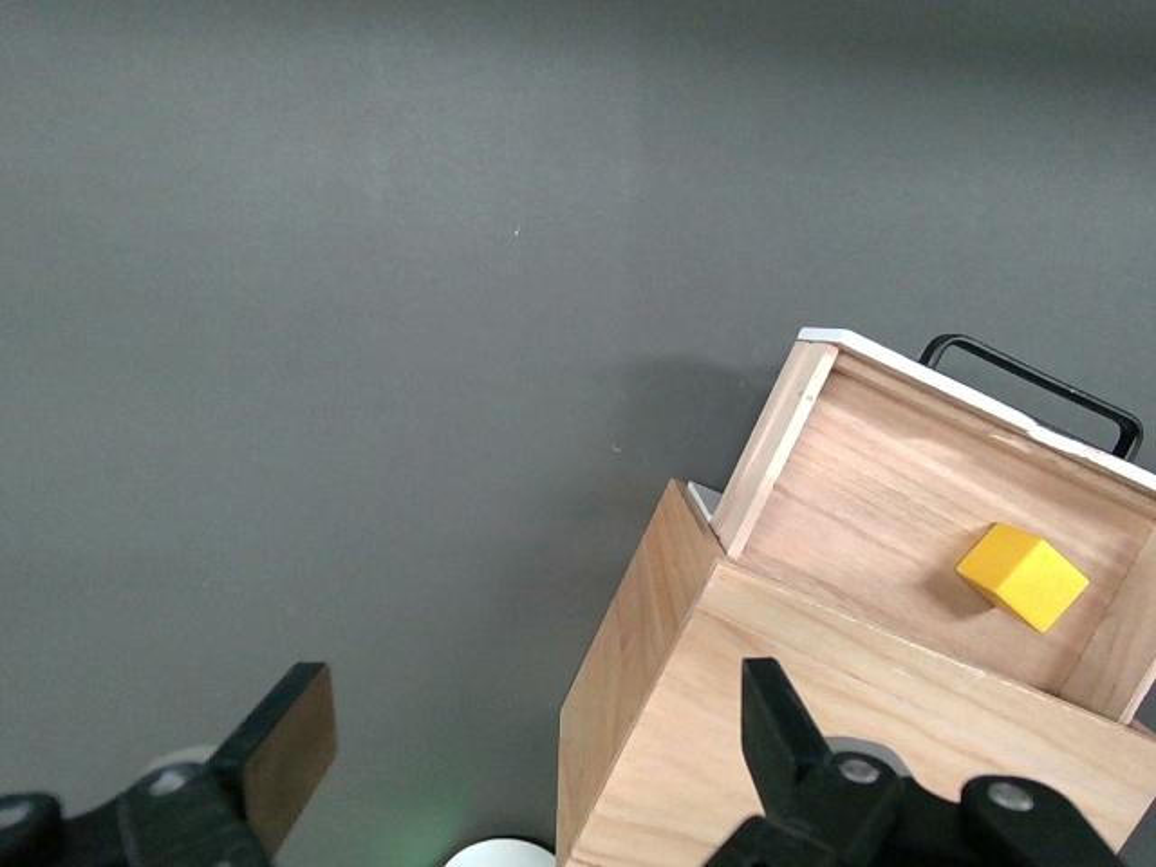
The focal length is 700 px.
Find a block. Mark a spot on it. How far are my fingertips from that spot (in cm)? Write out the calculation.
Where the fingertips would meet: pixel (539, 706), depth ≈ 16.4 cm
Block: pixel (1014, 568), depth ≈ 47.5 cm
Ahead = object depth − fingertip depth = 47.5 − 16.4 = 31.1 cm
Right of the fingertips ≈ 30.5 cm
Down from the fingertips ≈ 2.5 cm
Total distance = √(ahead² + right² + down²) = √(31.1² + 30.5² + 2.5²) = 43.6 cm
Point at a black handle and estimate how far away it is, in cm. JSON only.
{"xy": [1129, 425], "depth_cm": 48.4}
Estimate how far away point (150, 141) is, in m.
0.571
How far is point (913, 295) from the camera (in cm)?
60.6
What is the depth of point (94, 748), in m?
0.685
